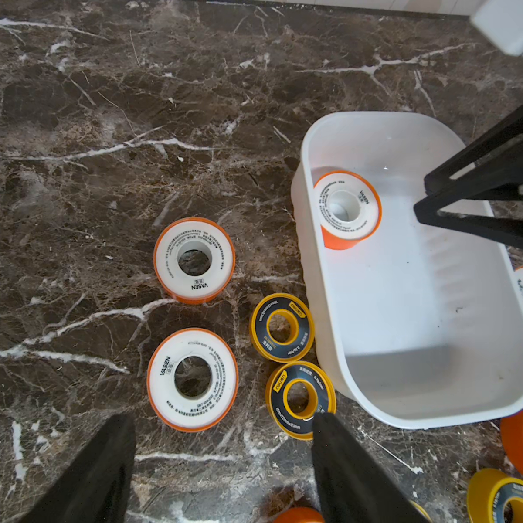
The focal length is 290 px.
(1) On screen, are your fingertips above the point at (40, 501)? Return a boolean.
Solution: True
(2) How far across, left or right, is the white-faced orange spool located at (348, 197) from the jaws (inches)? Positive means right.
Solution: +5.0
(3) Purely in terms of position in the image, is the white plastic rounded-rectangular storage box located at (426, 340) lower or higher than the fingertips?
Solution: Higher
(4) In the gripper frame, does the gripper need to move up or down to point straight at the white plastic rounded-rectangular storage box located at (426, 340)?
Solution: down
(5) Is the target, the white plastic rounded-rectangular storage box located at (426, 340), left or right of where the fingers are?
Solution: right
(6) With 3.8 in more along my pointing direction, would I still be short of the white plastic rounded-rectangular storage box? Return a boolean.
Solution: True
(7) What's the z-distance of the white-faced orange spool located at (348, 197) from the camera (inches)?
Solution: 11.6
